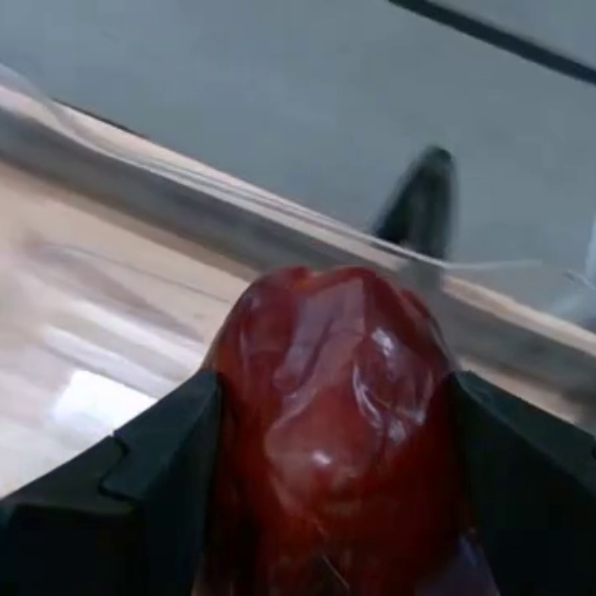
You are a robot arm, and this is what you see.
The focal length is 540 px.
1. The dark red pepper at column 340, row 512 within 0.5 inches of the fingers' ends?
No.
